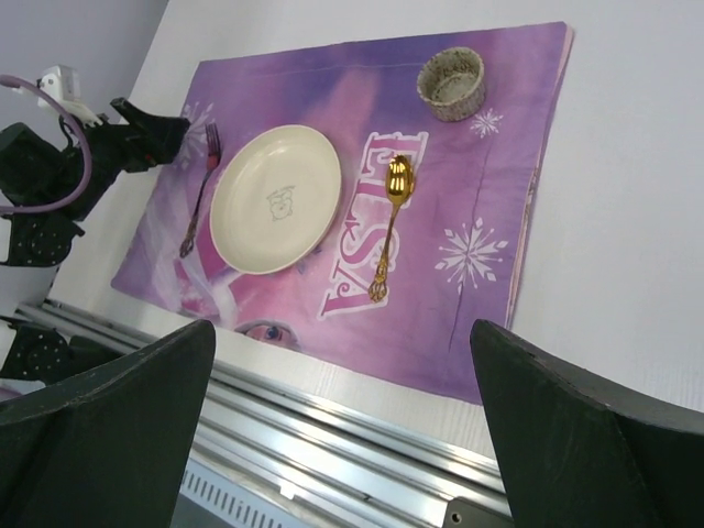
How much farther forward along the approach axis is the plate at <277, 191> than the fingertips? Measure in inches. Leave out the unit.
14.0

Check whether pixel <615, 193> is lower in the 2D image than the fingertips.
no

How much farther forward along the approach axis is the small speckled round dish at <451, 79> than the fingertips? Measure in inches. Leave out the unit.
15.8

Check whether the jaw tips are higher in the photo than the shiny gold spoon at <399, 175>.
no

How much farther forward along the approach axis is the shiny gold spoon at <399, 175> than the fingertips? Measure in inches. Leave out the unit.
11.9

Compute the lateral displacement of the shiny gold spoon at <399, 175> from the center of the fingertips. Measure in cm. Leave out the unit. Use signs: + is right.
5.7

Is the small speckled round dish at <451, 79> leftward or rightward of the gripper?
right

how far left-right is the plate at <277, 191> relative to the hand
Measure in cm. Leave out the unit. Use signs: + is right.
-9.2

